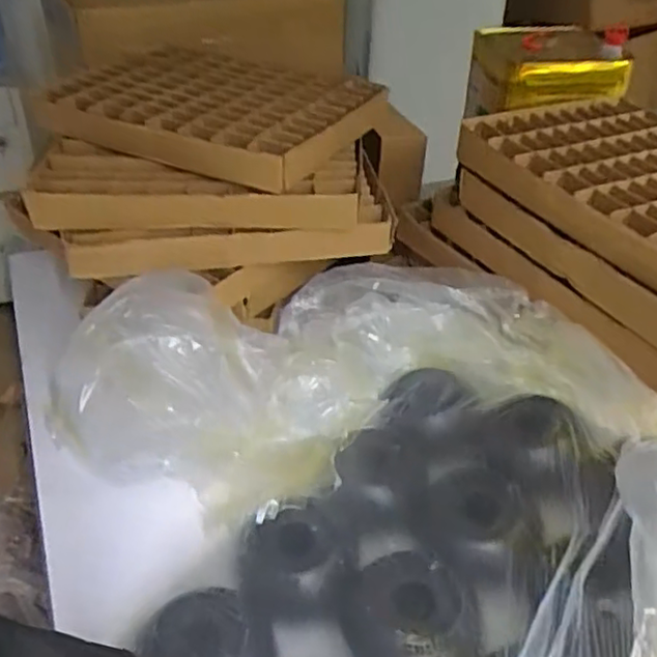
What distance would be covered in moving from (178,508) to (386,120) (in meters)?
0.71

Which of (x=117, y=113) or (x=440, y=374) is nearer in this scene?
(x=440, y=374)

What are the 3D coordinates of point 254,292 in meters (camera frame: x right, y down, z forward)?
(-0.115, -0.055, 1.066)

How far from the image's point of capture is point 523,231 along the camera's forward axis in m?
0.93

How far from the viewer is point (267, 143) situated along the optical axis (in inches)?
36.64

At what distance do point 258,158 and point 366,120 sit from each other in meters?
0.28

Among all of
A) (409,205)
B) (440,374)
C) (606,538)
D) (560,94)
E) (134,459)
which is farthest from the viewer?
(560,94)

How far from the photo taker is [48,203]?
962mm

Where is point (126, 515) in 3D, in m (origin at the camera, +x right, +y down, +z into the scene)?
(-0.251, 0.233, 0.858)

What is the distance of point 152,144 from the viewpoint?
3.219 feet

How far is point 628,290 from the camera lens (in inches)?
30.88

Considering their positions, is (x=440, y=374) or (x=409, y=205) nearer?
(x=440, y=374)

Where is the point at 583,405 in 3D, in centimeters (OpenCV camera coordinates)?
(31.9, 9.6, 86.1)

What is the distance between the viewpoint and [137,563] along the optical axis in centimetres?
80.5

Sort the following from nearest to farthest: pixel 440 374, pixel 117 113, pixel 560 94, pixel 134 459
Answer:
pixel 134 459
pixel 440 374
pixel 117 113
pixel 560 94

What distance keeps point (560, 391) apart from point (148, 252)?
598 millimetres

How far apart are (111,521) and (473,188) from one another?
0.68m

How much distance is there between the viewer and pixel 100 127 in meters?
1.02

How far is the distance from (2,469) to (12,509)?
0.59 m

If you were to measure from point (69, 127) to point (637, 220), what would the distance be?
2.666ft

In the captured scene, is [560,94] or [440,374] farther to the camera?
[560,94]

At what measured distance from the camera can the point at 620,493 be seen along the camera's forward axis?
0.68 meters

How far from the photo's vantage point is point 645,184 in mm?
845
